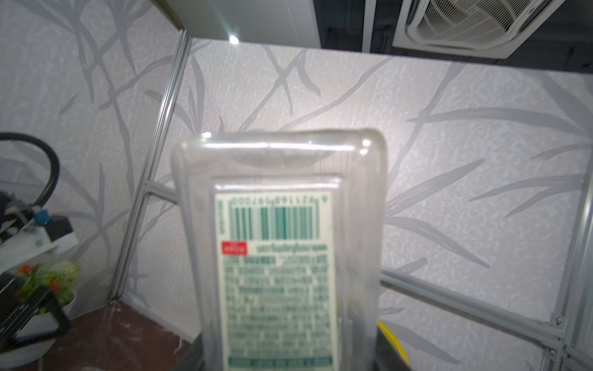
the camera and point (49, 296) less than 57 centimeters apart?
yes
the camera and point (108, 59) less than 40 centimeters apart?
no
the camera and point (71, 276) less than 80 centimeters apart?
yes
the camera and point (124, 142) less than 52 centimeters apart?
no
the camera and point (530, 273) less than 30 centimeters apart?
no
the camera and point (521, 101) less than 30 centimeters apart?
no
